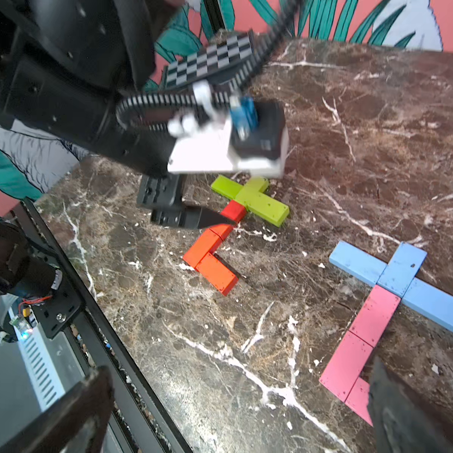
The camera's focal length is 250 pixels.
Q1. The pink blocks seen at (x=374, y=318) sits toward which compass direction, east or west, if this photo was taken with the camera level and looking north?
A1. East

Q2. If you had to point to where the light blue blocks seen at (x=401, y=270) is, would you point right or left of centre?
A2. Right

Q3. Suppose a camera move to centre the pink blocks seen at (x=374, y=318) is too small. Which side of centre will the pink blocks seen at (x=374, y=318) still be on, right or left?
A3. Right

